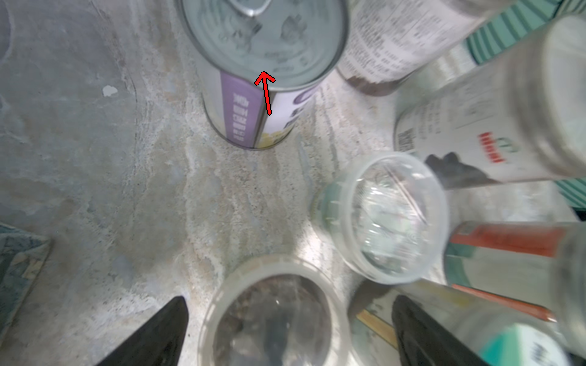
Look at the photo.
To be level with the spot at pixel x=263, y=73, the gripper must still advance 0.029m.
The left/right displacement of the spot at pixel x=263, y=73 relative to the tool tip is 0.010m to the left.
